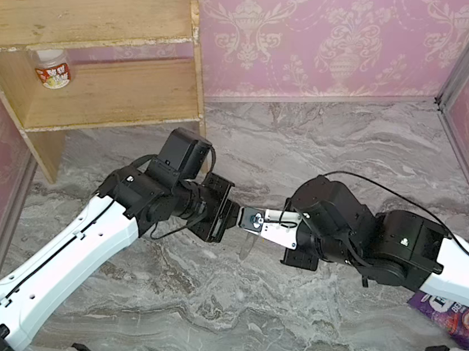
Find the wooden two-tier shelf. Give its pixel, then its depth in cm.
(99, 53), 115.7 cm
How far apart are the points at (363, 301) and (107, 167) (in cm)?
68.5
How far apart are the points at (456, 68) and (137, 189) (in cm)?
104.0
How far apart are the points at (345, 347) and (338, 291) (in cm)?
10.8
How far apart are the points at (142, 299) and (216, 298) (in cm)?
15.3
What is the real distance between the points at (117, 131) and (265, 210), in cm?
69.0
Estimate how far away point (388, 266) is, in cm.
46.7
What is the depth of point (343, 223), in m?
0.50
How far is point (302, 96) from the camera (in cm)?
127.3
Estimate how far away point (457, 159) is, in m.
1.10
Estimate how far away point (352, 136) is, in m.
1.15
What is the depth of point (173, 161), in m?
0.58
